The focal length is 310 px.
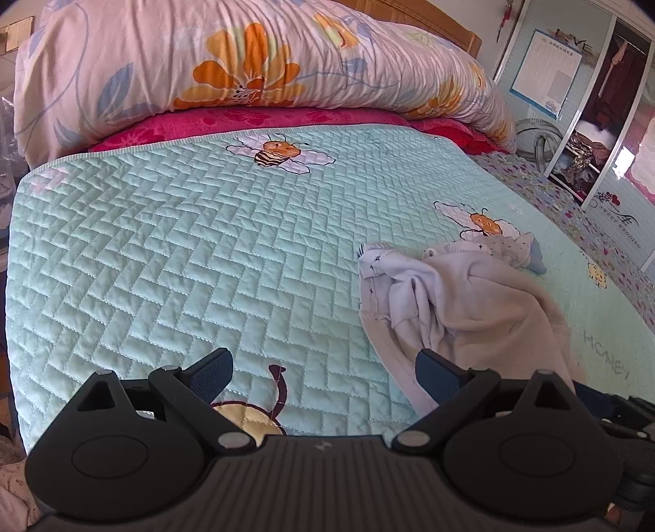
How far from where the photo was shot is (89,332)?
0.164m

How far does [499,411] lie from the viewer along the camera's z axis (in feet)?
0.260

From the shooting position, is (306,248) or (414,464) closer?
(414,464)

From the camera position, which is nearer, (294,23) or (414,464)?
(414,464)

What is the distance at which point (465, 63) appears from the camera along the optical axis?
639mm

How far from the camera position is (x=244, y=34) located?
1.015 feet

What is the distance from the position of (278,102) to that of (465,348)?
1.511 ft

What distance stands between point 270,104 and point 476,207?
40.4cm

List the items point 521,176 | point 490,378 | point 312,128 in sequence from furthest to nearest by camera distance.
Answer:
point 521,176 > point 312,128 > point 490,378

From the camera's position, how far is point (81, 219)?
225 millimetres

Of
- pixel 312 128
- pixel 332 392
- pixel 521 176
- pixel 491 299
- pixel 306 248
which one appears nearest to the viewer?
pixel 332 392

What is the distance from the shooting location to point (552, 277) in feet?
1.345

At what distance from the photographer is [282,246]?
285 millimetres

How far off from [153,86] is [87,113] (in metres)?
0.092

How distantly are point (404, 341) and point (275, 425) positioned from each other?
4.79 inches

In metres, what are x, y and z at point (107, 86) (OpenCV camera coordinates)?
(-0.255, -0.227, 0.237)

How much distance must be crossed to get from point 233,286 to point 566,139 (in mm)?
2409

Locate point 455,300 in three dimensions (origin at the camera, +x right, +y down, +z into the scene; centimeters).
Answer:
(11.2, 1.9, 24.1)

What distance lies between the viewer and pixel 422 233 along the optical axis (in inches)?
14.43

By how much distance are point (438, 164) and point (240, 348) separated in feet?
1.839

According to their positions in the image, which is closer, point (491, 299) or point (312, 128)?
point (491, 299)

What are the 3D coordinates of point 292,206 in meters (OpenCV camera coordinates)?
(-0.035, -0.081, 0.334)

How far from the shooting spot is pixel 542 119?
155.9 centimetres
